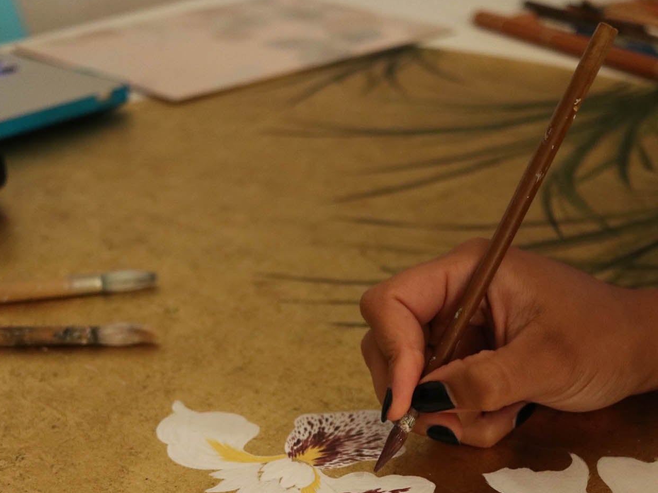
> camera to the wooden paintbrush at pixel (511, 219) distance pls
Use centimetres.
47.5
> What is the maximum extent of the wooden paintbrush at pixel (511, 219)? Use centimetres.
17.0
